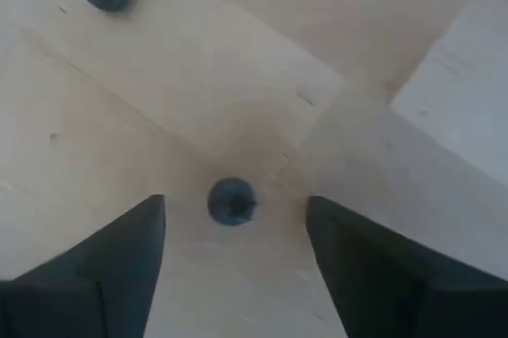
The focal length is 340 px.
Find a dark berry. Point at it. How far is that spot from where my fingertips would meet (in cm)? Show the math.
Where the fingertips would meet: pixel (245, 211), depth ≈ 10.9 cm
Dark berry: pixel (232, 200), depth ≈ 10.9 cm
Ahead = object depth − fingertip depth = 10.9 − 10.9 = 0.0 cm
Right of the fingertips ≈ -0.4 cm
Down from the fingertips ≈ -0.4 cm
Straight-line distance = √(ahead² + right² + down²) = √(0.0² + (-0.4)² + (-0.4)²) = 0.6 cm
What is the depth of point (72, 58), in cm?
11.3
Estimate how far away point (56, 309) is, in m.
0.044
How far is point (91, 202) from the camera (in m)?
0.116
